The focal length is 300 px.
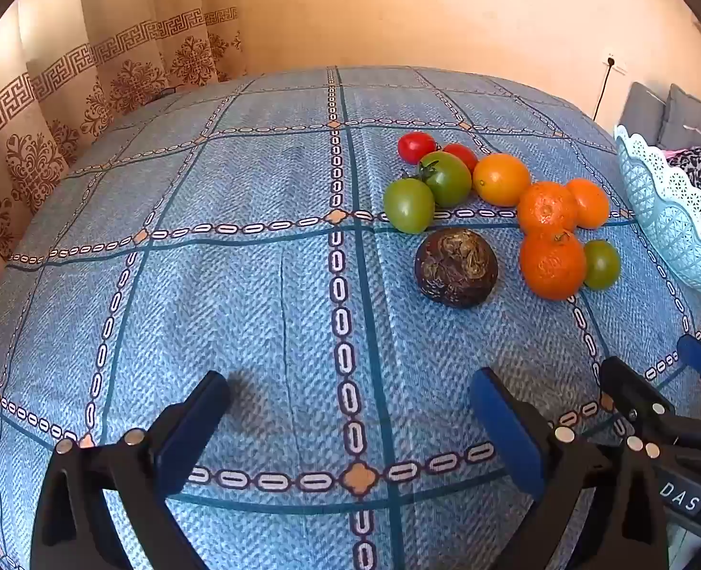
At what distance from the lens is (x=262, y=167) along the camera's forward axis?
0.199 meters

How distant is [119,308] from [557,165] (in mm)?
355

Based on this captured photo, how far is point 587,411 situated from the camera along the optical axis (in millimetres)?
95

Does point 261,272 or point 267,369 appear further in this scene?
point 261,272

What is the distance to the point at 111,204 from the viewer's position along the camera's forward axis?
0.183m

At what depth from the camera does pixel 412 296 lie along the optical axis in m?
0.135

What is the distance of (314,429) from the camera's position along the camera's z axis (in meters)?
0.100

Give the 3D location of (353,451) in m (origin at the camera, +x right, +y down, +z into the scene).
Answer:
(0.001, 0.061, 0.096)

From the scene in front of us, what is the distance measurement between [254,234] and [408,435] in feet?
0.422

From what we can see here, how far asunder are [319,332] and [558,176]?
24.1 cm

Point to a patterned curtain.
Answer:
(65, 116)

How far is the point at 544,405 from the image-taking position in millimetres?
100

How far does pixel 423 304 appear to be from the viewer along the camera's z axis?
132 millimetres

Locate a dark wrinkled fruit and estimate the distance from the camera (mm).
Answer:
[455, 266], 120 mm

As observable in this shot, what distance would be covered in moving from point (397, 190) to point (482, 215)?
6.1 centimetres

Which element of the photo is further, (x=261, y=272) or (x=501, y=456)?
(x=261, y=272)

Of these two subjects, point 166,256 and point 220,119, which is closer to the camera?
point 166,256

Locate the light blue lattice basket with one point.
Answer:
[673,222]

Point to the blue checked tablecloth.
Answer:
(255, 308)

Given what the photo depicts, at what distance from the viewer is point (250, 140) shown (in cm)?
22.3

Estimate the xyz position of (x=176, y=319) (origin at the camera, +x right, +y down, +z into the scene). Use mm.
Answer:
(-84, 16, 124)
